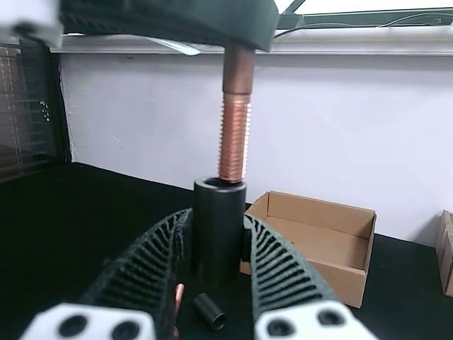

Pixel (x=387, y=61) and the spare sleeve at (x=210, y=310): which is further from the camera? pixel (x=387, y=61)
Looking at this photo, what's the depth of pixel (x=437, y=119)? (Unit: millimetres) 397 mm
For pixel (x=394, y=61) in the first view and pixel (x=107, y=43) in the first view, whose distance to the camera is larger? pixel (x=107, y=43) in the first view
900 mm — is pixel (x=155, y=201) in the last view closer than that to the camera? yes
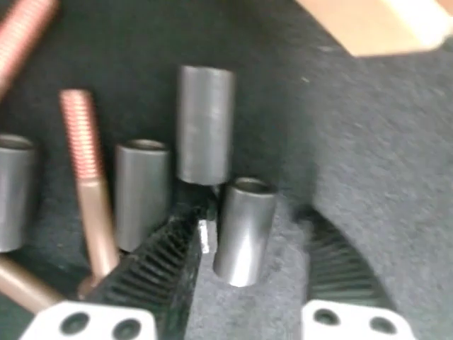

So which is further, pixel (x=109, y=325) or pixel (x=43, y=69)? pixel (x=43, y=69)
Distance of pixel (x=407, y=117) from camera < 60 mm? no
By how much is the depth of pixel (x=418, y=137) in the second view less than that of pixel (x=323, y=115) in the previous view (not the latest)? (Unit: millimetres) 344 mm
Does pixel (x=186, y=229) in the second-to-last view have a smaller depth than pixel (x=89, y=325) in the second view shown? no
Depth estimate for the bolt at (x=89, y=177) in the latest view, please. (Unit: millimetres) 104 mm
